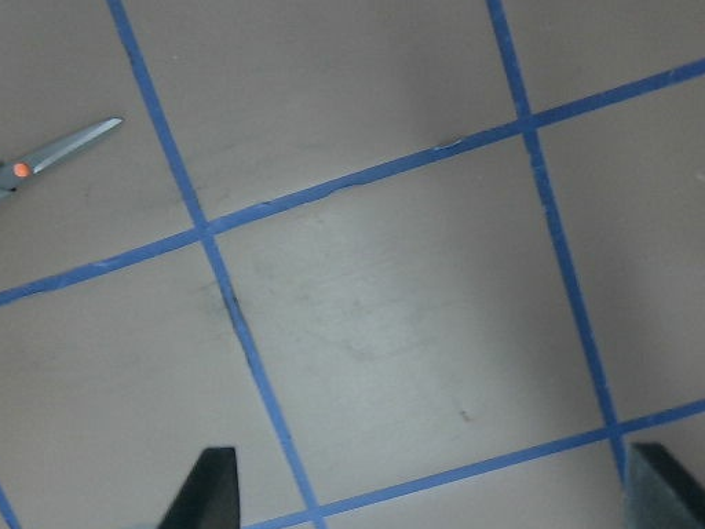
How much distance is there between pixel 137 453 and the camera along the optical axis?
0.496 meters

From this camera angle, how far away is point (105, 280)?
478 millimetres

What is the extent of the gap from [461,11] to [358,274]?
7.65 inches

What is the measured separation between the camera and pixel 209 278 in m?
0.472

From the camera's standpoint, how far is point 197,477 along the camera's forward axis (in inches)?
5.17

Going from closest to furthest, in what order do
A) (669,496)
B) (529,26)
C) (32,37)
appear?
1. (669,496)
2. (529,26)
3. (32,37)

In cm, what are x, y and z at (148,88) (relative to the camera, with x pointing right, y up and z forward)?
(-14.3, 12.3, 45.5)

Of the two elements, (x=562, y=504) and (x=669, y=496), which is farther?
(x=562, y=504)

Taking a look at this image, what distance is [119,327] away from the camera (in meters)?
0.483

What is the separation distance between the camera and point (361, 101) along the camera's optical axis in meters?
0.446

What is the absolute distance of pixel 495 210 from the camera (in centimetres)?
44.7

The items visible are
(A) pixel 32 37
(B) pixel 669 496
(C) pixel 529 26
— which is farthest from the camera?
(A) pixel 32 37

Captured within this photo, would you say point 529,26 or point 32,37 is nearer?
point 529,26

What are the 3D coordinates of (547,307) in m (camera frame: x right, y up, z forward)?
(0.141, -0.031, 0.455)

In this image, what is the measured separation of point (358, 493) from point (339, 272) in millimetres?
174

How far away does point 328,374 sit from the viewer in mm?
477

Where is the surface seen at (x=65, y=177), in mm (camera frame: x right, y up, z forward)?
(-207, 63, 470)

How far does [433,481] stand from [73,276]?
310 millimetres

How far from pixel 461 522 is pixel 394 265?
0.680ft

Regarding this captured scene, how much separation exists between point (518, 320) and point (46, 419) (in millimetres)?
367

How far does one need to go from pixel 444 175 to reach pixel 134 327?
0.254m

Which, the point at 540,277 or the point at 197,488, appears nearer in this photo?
the point at 197,488

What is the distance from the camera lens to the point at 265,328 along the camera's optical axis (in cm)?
47.4
